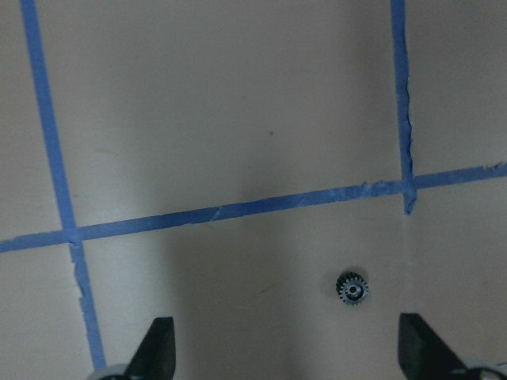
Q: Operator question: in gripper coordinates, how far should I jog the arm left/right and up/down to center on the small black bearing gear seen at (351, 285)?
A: right 56 mm, down 23 mm
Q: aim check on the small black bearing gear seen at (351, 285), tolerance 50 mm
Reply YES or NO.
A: NO
